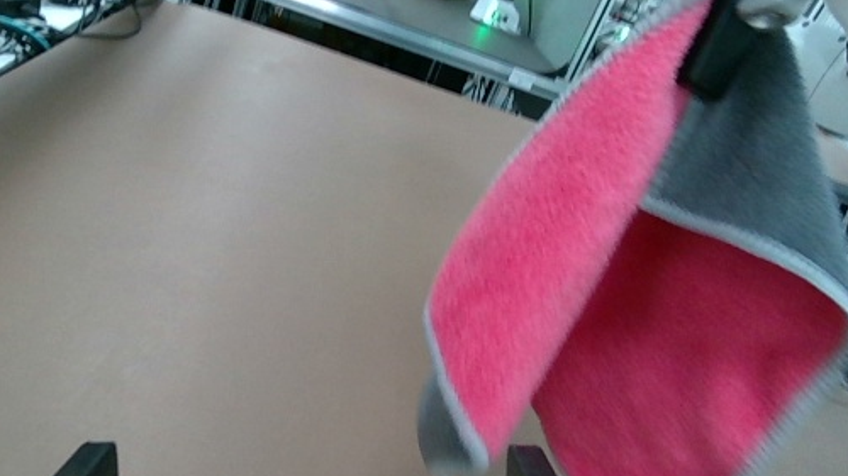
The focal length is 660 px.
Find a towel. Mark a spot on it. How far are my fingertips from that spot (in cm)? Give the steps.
Where the fingertips would meet: pixel (315, 458), depth ≈ 16.4 cm
Towel: pixel (643, 283), depth ≈ 29.9 cm
Ahead = object depth - fingertip depth = 29.9 - 16.4 = 13.5 cm
Right of the fingertips ≈ 14.1 cm
Down from the fingertips ≈ -2.9 cm
Total distance = √(ahead² + right² + down²) = √(13.5² + 14.1² + (-2.9)²) = 19.7 cm
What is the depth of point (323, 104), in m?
1.174
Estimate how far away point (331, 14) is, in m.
1.978
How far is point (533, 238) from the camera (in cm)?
24.5
